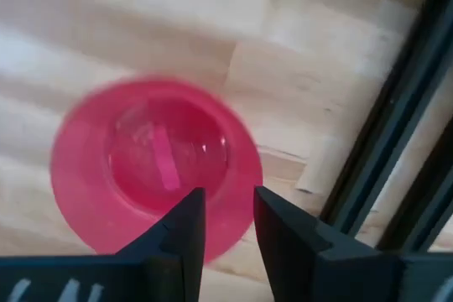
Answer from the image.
<question>How far would the fingers have to move in a straight line to touch the black frame rail seen at (429,51) (m)? Leave out the unit.</question>
<answer>0.152</answer>
<question>How far would the fingers have to move in a straight line to touch the red bowl seen at (153,142) (m)? Leave out the unit.</question>
<answer>0.094</answer>
